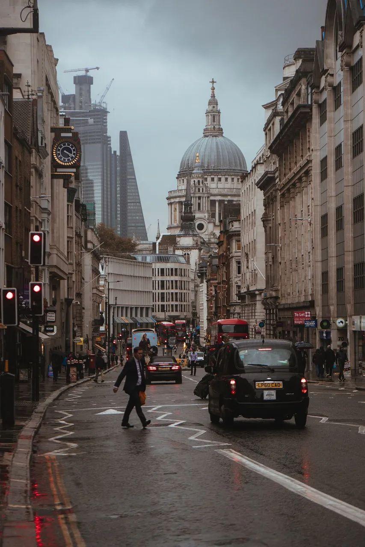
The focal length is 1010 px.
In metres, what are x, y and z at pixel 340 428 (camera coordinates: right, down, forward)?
(3.00, 2.94, 19.08)

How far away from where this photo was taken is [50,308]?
71938 millimetres

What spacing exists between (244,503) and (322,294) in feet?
190

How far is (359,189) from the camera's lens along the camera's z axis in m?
55.6

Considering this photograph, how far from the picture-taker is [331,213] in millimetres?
63531

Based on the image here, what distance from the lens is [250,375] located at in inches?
743

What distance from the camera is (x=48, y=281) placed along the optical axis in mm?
70188

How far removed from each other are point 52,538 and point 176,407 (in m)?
18.5

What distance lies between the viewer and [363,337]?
55.0m

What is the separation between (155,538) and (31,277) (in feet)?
167

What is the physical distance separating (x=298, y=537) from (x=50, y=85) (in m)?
73.4

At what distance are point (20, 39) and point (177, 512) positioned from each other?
59023mm

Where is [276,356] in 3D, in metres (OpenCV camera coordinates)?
(1.80, 1.59, 19.41)

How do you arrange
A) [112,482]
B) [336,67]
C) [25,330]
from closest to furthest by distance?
1. [112,482]
2. [25,330]
3. [336,67]

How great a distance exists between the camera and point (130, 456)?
15281 millimetres

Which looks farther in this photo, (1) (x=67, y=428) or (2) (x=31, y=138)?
(2) (x=31, y=138)

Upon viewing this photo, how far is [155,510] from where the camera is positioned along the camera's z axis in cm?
1023

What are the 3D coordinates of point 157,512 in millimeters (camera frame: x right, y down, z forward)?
(-250, 2405, 10141)

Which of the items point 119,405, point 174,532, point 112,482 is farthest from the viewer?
point 119,405

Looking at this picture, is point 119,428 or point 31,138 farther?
point 31,138

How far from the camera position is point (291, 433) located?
18.0m

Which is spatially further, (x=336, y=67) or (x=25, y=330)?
(x=336, y=67)

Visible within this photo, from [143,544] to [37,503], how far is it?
8.68 feet
